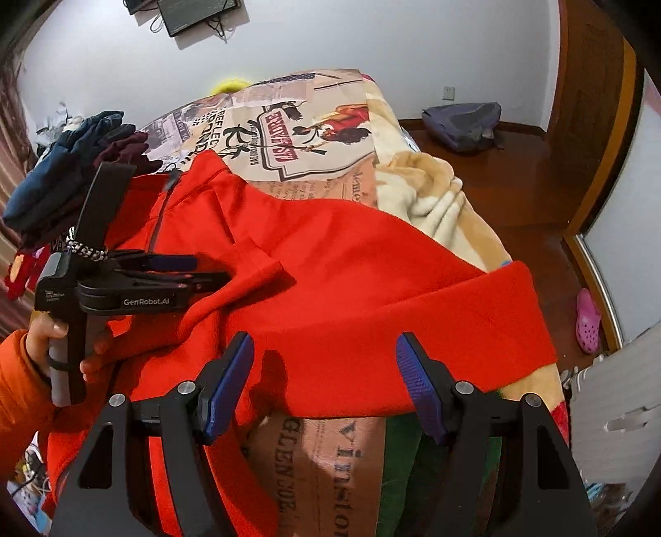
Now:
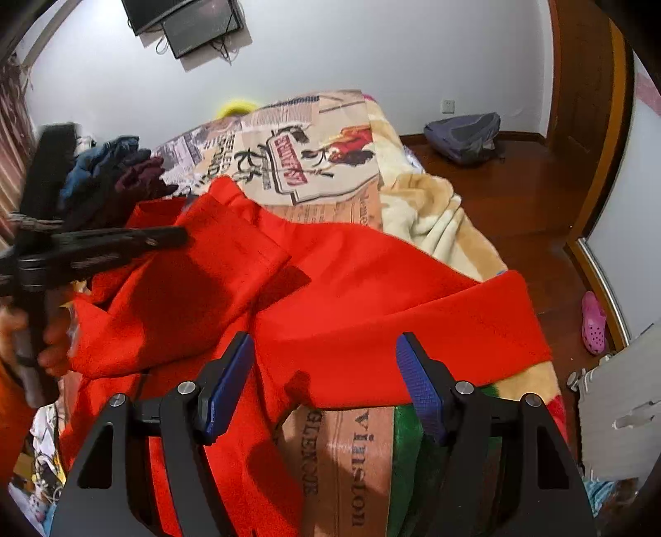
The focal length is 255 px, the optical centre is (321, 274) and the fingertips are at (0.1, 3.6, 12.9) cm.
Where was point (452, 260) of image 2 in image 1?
[453, 245]
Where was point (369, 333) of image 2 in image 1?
[359, 327]
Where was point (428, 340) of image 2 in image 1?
[427, 337]
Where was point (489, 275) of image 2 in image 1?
[494, 265]
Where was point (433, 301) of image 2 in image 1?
[433, 291]
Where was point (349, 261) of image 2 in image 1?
[339, 241]
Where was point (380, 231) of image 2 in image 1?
[375, 209]
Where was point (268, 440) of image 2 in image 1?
[237, 449]
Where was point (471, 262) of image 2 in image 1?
[473, 249]
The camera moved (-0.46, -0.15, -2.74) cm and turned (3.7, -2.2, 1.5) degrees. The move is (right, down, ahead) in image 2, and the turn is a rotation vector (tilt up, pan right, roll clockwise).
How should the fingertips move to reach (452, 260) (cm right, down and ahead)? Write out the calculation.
Same point in image 1: (453, 245)
Lens distortion: noticeable, but triangulation still works here
Corrected for the turn = (453, 245) rotated by (-3.7, 2.2, -1.5) degrees = (464, 258)
Shift in x = 464 - 452 = 12 px
Pixels from centre = 464 - 321 = 143 px
Depth = (focal length * move right - pixels from centre * move ahead) / shift = (255 * (-0.46) - 143 * (-2.74)) / 12 = (-117.3 - (-391.82)) / 12 = 274.52 / 12 = 22.9 cm
Right of the camera: about 13.0 cm
Down from the camera: about -1.4 cm
Offset = (right, down, depth) - fingertips = (13.0, -1.4, 22.9) - (0.1, 3.6, 12.9) = (12.9, -5.0, 10.0) cm
Would closing now pinch that exact spot? no
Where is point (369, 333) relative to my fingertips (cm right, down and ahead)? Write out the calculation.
Same point in image 1: (359, 327)
Lens distortion: too large to triangulate
Depth: about 15.4 cm
Right of the camera: about 3.0 cm
Down from the camera: about 3.7 cm
Offset = (right, down, depth) - fingertips = (3.0, 3.7, 15.4) - (0.1, 3.6, 12.9) = (2.9, 0.1, 2.5) cm
Would closing now pinch that exact spot? no
